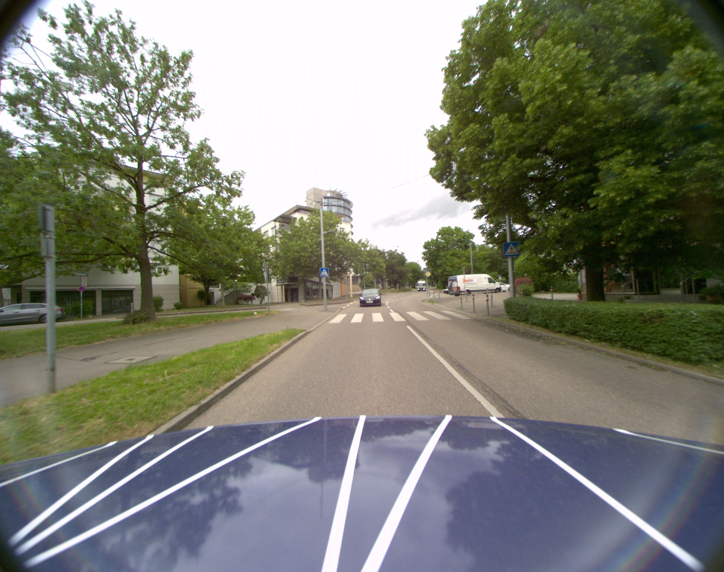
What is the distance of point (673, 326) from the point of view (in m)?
4.29

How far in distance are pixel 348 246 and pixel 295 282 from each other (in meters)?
12.5

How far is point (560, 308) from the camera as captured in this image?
6.93 m

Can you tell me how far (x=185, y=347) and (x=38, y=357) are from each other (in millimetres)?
4123

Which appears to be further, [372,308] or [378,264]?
[378,264]

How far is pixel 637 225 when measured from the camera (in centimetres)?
507

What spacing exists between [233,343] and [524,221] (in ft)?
33.8

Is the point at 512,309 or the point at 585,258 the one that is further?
the point at 512,309

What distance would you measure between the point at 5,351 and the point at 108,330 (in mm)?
2795

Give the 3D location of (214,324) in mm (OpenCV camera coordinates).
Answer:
(-6910, 1643, 11756)

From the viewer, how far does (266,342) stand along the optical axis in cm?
718

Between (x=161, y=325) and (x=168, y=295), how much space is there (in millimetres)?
24593

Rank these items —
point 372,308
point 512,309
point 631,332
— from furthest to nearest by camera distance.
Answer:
1. point 372,308
2. point 512,309
3. point 631,332

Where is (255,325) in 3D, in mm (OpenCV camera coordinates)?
(-4963, 1665, 11682)

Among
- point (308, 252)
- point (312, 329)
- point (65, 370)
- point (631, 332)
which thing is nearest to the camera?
point (631, 332)

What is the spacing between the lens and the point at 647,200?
4.80 meters

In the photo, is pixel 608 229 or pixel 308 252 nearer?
pixel 608 229

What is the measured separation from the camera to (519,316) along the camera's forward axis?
8.74m

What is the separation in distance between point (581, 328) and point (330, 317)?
11.1m

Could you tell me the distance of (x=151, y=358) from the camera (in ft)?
20.7

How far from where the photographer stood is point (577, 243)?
6.84m

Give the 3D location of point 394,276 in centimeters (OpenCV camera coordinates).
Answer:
(843, -323, 6907)

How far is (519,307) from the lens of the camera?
8.61 meters
